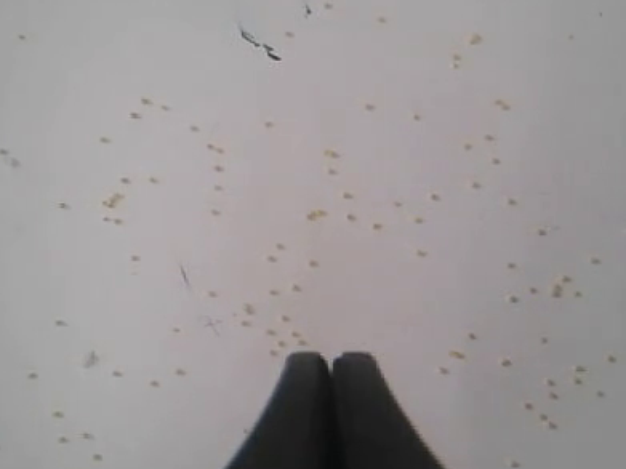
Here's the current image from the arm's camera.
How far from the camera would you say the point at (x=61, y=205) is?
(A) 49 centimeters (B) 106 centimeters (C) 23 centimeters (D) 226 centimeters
(C)
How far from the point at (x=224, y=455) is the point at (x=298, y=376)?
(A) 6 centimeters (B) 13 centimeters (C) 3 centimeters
(B)
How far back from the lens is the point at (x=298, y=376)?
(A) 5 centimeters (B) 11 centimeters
(B)
